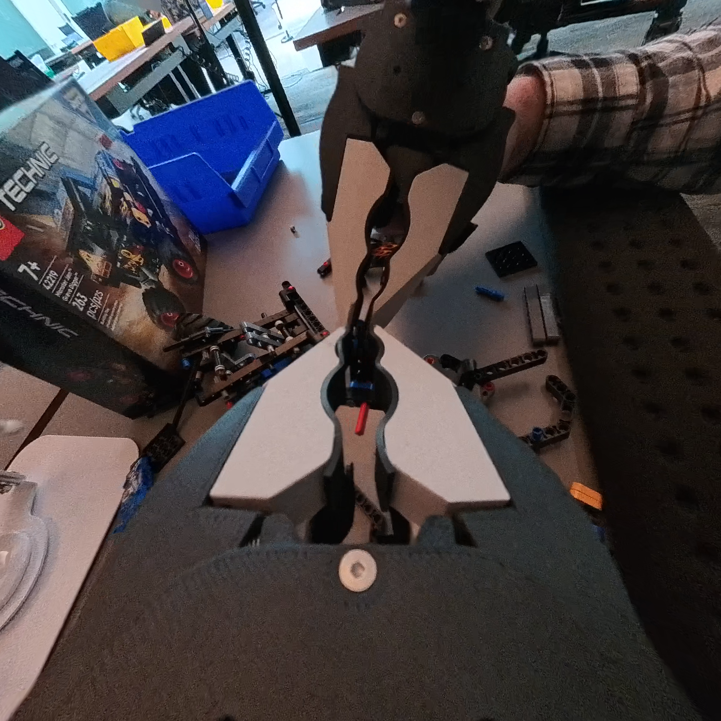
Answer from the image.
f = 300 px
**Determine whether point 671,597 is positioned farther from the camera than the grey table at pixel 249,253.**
no

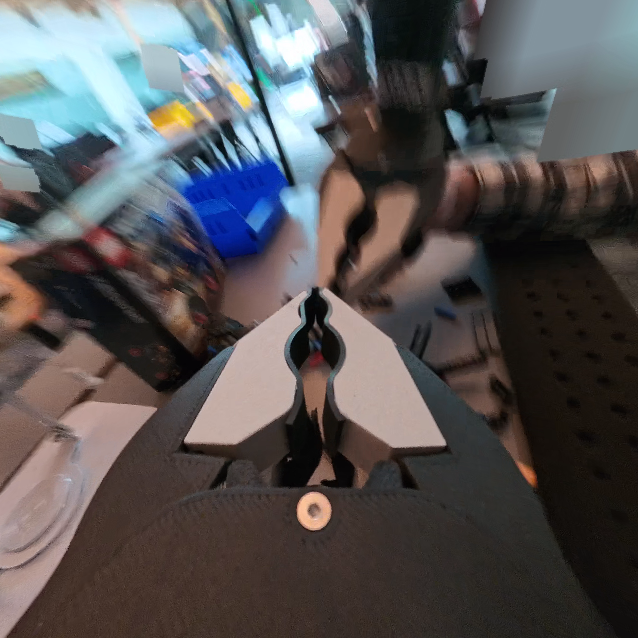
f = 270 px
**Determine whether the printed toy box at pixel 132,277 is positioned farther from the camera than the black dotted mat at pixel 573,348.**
yes

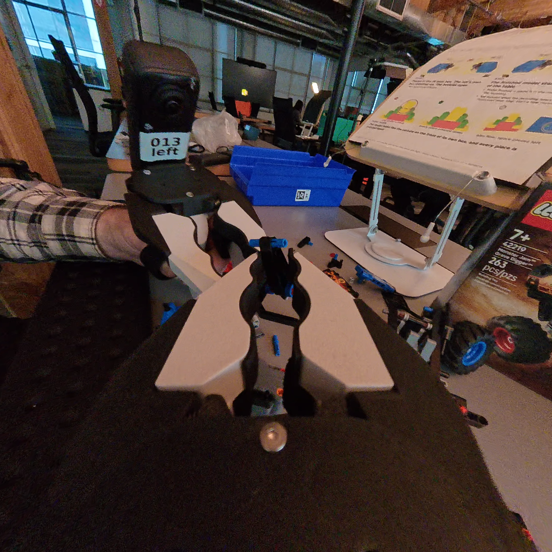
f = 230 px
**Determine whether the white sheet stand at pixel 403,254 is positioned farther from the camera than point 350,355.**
yes

